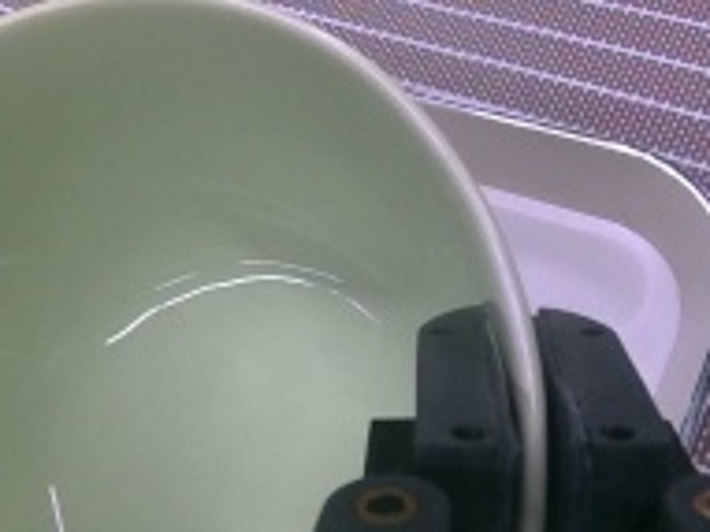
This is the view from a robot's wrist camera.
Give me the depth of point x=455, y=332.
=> Somewhere near 3.8 in.
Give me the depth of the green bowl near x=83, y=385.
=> Somewhere near 6.7 in.
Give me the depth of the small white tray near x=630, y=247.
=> Somewhere near 6.5 in.
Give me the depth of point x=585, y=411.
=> Somewhere near 3.1 in.
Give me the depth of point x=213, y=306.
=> Somewhere near 6.6 in.
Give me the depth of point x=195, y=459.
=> Somewhere near 6.5 in.
